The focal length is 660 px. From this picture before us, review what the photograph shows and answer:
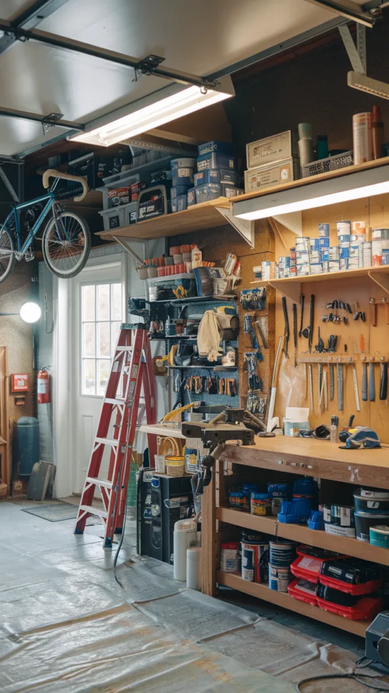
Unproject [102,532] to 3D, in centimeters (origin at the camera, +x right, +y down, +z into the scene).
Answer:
(-77, 155, 553)

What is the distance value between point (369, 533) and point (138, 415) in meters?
3.05

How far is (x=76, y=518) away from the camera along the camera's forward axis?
605 centimetres

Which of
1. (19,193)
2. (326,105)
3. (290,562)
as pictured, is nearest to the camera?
(290,562)

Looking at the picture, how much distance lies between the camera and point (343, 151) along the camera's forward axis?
3.96 meters

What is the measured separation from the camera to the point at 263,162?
14.3 ft

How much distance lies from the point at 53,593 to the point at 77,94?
9.66ft

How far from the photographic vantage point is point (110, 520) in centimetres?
510

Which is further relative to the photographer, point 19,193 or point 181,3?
point 19,193

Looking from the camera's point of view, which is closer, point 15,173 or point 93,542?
point 93,542

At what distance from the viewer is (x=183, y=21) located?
282 cm

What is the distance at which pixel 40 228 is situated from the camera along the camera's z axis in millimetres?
7395

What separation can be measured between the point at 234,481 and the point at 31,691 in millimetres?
1749

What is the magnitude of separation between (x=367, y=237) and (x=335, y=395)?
1022 millimetres

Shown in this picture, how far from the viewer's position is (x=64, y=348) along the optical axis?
23.3 ft

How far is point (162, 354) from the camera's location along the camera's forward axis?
18.9 ft

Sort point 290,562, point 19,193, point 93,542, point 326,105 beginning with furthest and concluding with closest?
point 19,193 → point 93,542 → point 326,105 → point 290,562

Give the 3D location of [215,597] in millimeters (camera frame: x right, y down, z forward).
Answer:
(129, 1527, 4016)

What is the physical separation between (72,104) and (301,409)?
92.8 inches

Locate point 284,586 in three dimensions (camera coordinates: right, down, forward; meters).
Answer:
(0.50, 1.34, 3.70)

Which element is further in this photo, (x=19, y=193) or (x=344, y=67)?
(x=19, y=193)

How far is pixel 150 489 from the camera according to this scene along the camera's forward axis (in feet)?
15.7

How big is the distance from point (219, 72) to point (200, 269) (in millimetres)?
1819
